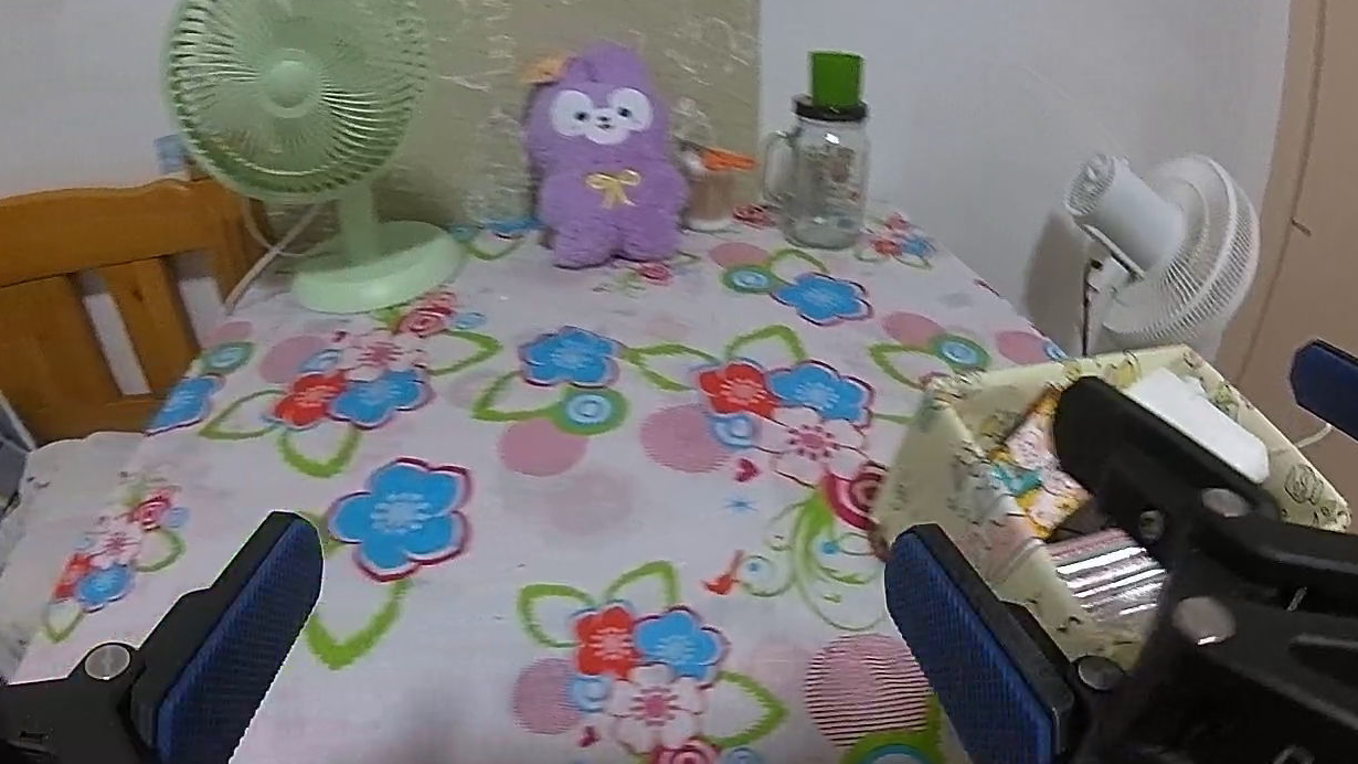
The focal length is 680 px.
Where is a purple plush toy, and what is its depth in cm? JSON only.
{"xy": [614, 188], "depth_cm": 59.8}
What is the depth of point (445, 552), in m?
0.330
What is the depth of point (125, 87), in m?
0.598
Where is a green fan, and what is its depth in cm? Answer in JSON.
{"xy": [295, 53], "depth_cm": 41.9}
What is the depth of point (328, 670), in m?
0.264
